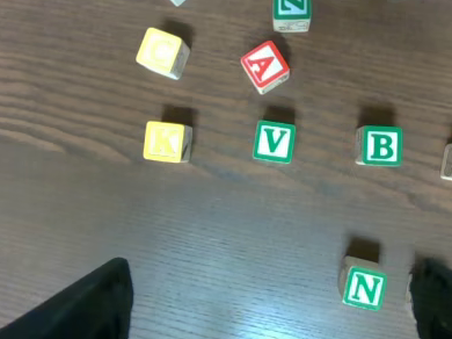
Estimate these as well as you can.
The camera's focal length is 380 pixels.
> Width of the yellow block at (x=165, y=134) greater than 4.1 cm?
no
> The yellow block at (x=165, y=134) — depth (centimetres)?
About 29.6 cm.
